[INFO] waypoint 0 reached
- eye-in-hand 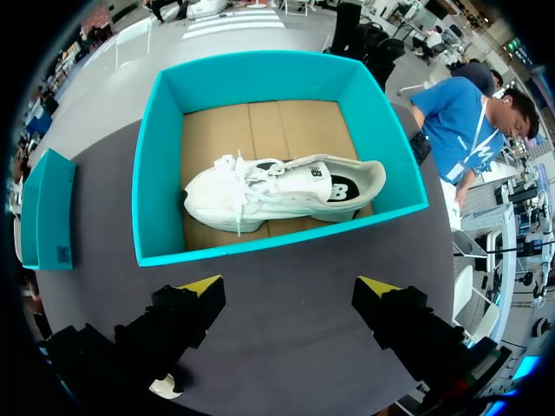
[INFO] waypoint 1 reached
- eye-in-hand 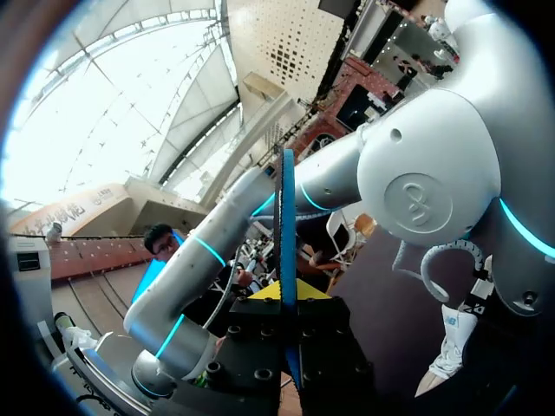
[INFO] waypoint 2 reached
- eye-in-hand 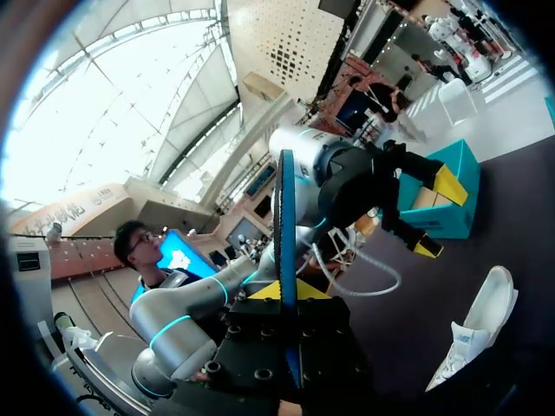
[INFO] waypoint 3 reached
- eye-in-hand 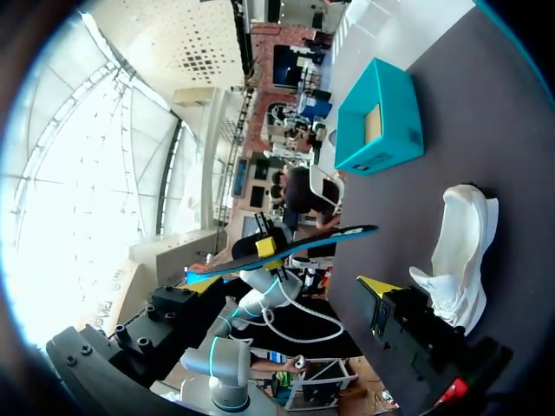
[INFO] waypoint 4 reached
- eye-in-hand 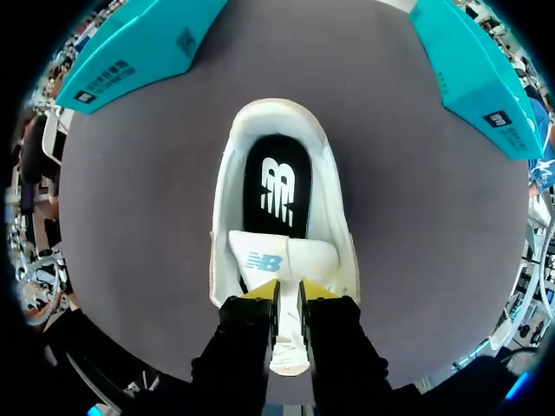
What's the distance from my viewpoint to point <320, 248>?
10.5 centimeters or so.
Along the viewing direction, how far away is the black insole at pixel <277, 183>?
That's 15.4 centimeters.
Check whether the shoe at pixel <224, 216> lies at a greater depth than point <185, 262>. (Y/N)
N.
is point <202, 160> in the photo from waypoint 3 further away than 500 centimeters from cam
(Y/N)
Y.
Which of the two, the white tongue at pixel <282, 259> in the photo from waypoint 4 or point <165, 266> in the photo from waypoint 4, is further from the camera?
It's point <165, 266> in the photo from waypoint 4.
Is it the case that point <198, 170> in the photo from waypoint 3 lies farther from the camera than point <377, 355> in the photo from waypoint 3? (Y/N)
Y.
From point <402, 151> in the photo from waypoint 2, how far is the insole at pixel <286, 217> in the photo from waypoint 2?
approx 14.7 centimeters
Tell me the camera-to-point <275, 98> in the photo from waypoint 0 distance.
33.4 centimeters from the camera.
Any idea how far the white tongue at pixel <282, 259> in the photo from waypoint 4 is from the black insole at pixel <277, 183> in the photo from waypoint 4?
I get 7.3 centimeters.
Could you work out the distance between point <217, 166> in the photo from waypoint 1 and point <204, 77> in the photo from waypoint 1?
~410.1 centimeters
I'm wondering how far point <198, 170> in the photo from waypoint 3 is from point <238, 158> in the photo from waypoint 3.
My estimate is 187.9 centimeters.
